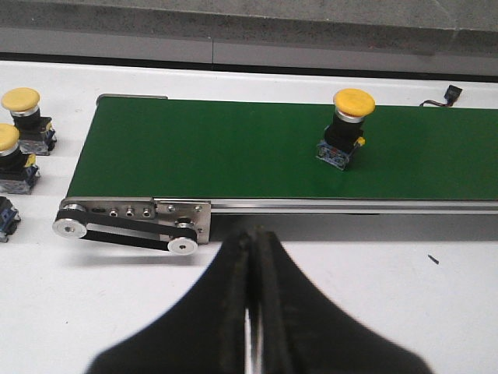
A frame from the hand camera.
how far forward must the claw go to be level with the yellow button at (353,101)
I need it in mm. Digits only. 264
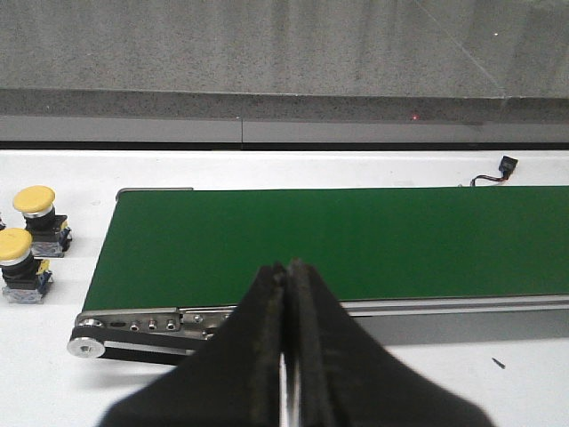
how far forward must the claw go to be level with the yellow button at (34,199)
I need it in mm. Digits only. 314
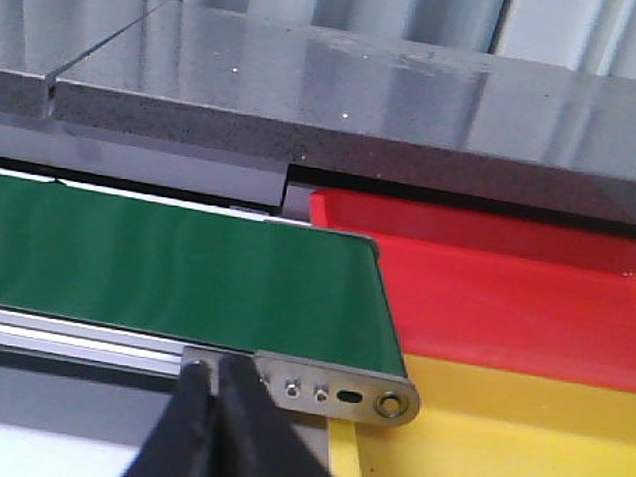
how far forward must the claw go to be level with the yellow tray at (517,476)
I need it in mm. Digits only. 199
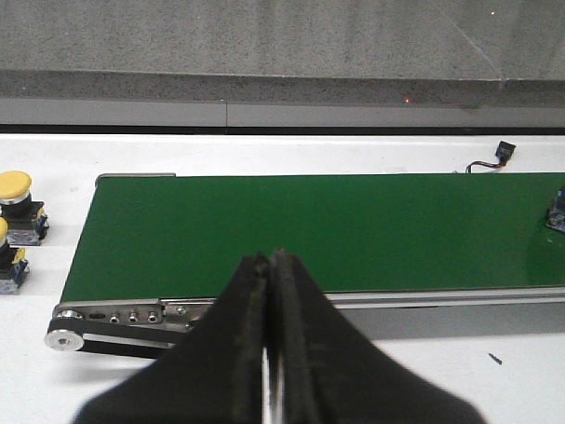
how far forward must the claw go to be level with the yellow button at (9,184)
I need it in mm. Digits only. 317
